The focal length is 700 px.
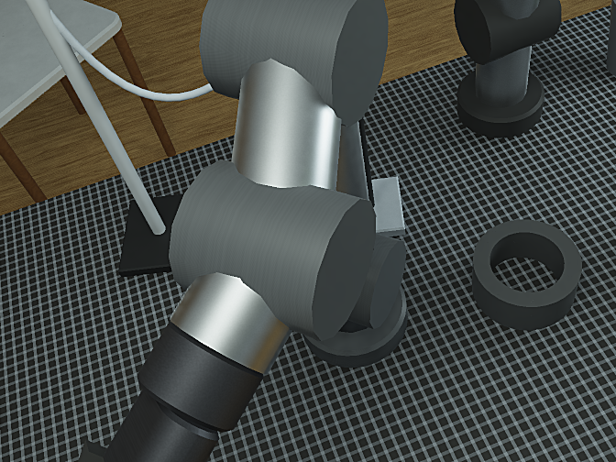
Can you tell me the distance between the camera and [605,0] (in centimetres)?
216.1

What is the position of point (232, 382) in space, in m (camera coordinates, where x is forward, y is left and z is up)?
(0.405, 0.043, -0.087)

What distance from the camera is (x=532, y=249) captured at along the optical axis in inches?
30.29

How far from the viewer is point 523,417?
0.68 metres

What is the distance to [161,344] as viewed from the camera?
0.42m

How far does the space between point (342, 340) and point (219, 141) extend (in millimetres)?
381

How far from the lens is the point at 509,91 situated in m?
0.86

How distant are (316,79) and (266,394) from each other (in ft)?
1.33

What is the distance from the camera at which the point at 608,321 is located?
723 millimetres

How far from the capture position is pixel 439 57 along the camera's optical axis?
83.38 inches

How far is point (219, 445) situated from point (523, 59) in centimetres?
55.8

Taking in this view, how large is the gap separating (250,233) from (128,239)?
1.670ft

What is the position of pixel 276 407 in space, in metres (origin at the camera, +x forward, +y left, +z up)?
(0.725, 0.032, -0.181)

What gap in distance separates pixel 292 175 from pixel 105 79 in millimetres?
2034

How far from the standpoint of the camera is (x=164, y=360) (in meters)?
0.41

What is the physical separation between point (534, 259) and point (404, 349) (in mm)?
184

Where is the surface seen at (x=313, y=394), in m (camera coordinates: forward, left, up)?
(0.727, -0.006, -0.169)

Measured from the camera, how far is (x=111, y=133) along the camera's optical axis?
0.74m
